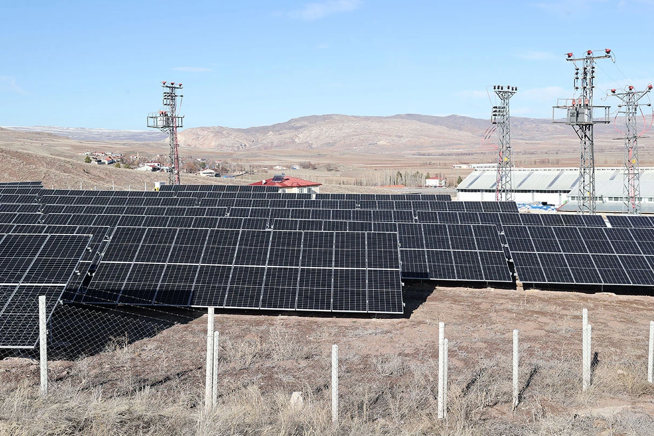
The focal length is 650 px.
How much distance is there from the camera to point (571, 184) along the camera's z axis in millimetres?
63510

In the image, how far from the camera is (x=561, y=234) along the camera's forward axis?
21.8 m

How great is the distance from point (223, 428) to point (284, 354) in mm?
4480

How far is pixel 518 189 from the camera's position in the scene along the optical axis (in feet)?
215

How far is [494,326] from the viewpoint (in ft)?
50.2

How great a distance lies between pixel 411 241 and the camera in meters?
21.5

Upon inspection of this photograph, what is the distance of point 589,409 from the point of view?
9727 mm

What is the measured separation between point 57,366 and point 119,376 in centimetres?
134

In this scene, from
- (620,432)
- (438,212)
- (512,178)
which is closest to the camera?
(620,432)

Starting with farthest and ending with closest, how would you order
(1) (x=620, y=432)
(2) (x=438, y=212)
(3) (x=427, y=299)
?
(2) (x=438, y=212) → (3) (x=427, y=299) → (1) (x=620, y=432)

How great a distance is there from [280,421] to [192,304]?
23.6 ft

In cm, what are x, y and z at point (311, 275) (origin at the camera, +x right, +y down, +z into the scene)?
(-39, 140, 1604)

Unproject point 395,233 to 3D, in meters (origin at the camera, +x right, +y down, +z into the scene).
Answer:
(1.87, 0.41, 17.74)

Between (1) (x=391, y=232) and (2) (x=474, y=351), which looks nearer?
(2) (x=474, y=351)

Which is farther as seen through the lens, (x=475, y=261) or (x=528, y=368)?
(x=475, y=261)

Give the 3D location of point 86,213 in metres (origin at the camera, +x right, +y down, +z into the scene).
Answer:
(-9.78, -0.20, 26.57)

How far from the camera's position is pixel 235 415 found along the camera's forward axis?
842 centimetres

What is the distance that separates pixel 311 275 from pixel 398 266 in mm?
2163

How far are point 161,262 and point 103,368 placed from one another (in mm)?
5435

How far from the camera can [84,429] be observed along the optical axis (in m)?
7.68

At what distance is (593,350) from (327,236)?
23.7 feet

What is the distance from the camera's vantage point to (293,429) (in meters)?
8.19

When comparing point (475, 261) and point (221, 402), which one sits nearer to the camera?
point (221, 402)
